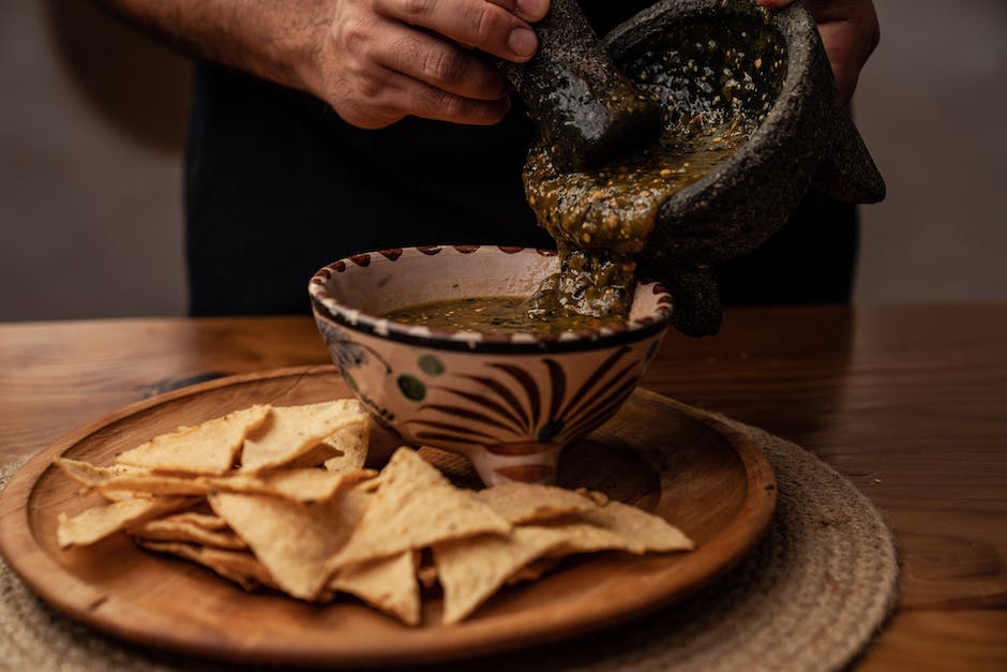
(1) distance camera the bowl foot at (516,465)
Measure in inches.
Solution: 29.3 in.
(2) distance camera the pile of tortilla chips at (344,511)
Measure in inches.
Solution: 27.5 in.
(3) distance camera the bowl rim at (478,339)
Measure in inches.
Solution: 27.4 in.
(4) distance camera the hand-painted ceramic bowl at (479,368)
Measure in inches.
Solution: 27.7 in.
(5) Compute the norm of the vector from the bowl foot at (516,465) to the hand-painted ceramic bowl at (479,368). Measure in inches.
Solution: 2.5 in.
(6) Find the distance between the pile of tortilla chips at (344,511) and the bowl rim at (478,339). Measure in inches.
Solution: 3.7 in.
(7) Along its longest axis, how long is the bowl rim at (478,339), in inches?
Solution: 6.0 in.
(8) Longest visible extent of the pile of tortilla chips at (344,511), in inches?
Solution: 10.4 in.
